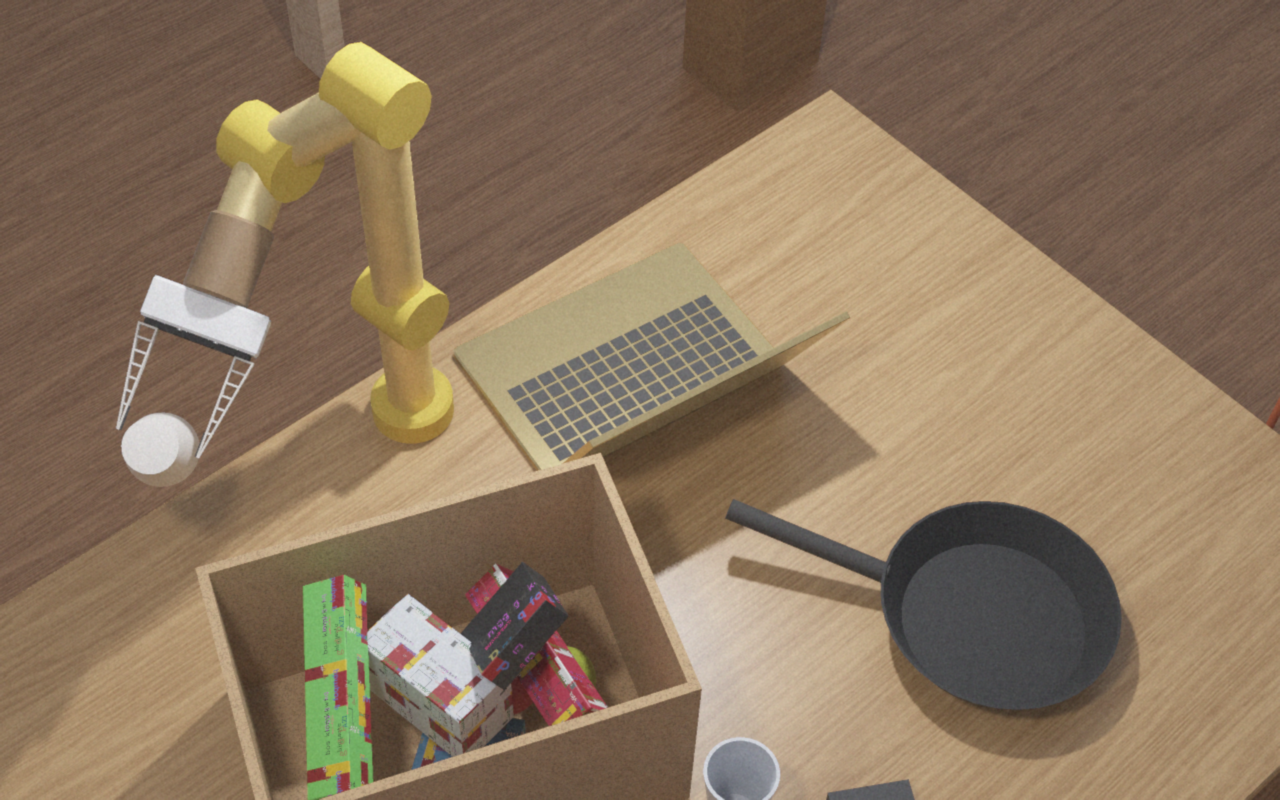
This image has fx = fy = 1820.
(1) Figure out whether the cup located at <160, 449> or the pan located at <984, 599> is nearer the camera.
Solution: The cup
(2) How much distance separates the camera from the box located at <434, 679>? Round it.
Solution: 160 cm
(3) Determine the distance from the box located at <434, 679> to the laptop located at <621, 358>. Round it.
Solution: 54 cm
